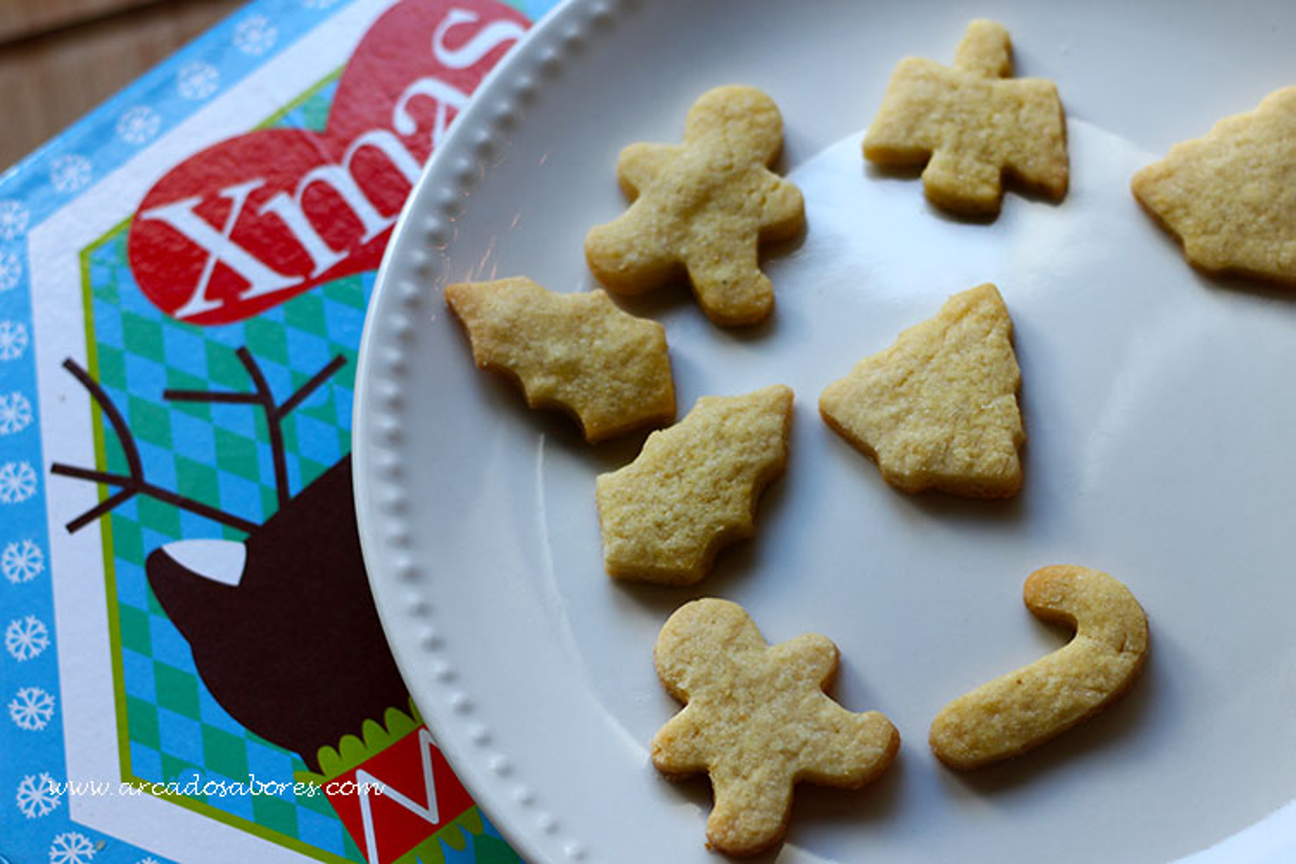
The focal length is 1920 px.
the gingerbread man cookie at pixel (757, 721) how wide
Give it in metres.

~0.050 m

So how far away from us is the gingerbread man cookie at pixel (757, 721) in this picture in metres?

~0.395 m

